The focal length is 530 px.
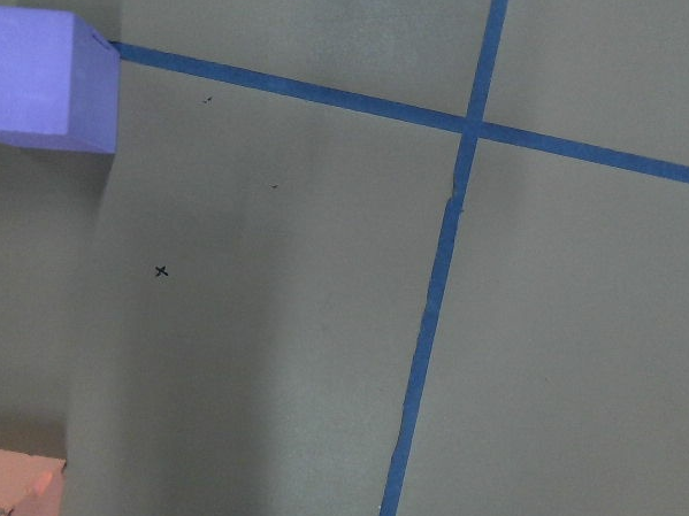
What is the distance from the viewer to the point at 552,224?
32.7 centimetres

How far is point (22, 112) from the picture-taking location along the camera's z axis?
10.02 inches

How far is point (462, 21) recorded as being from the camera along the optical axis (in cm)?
31.9

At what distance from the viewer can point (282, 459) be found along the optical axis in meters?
0.327

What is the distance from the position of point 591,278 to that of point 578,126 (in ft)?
0.307

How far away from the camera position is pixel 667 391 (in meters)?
0.334

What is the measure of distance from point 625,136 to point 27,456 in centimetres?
41.2

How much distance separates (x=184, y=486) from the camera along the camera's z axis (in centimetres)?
32.5

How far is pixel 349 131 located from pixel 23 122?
0.170 m

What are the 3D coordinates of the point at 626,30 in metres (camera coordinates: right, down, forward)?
(0.172, -0.139, 0.323)

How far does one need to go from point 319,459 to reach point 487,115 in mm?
234

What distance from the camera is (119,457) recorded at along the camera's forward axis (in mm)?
323

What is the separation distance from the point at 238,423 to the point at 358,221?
143 millimetres

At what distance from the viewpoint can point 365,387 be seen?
0.327 meters

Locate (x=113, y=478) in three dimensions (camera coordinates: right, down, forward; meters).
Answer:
(-0.140, 0.134, 0.323)

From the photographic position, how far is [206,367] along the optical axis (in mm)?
323

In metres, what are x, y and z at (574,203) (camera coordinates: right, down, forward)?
(0.141, -0.033, 0.327)
